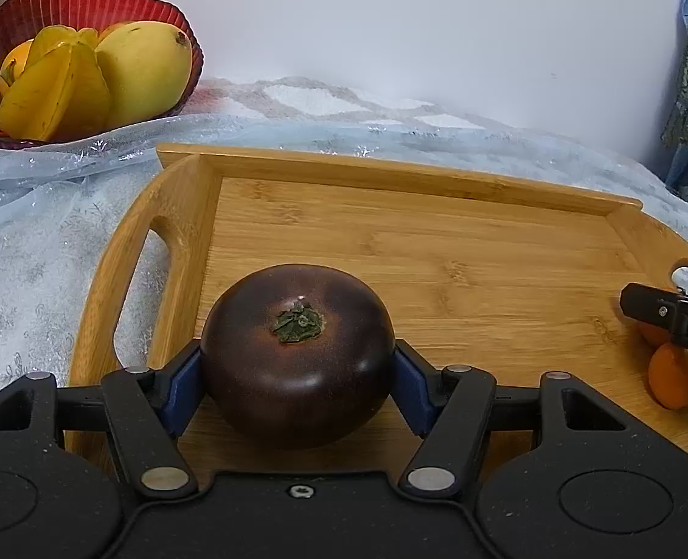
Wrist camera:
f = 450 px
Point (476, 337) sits 0.212m from the camera.
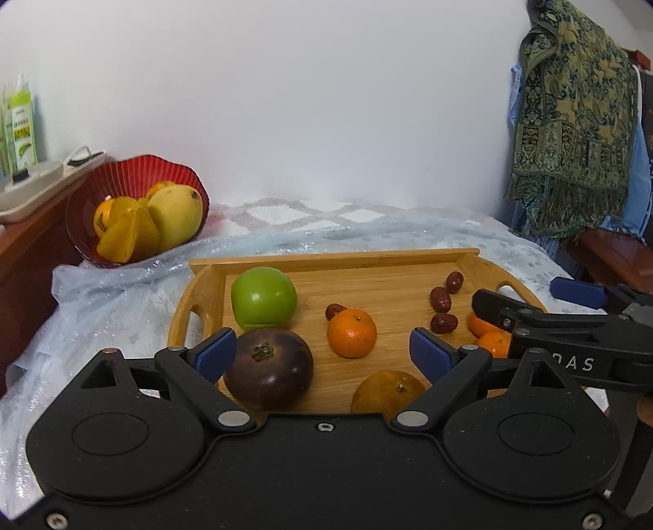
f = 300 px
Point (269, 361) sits 0.190m from the camera.
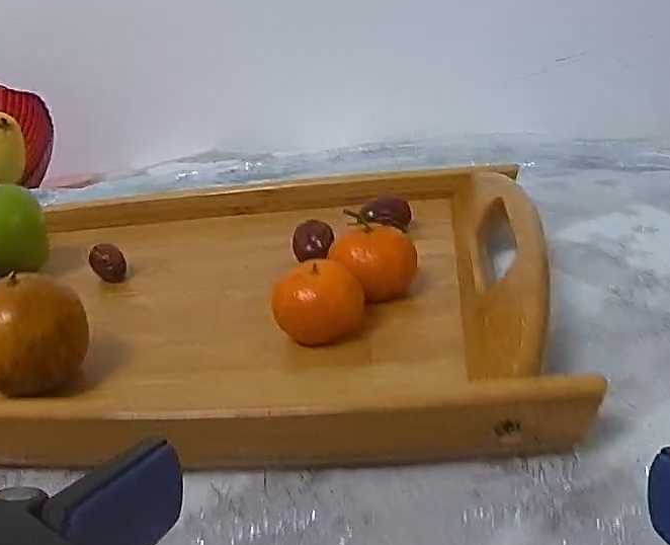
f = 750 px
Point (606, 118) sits 0.725m from the camera.
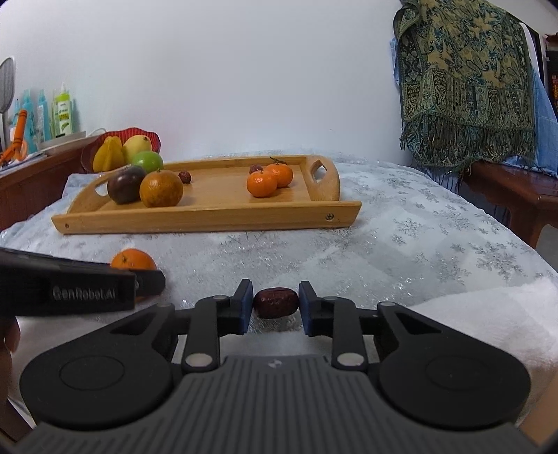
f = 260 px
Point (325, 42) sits 0.626m from the camera.
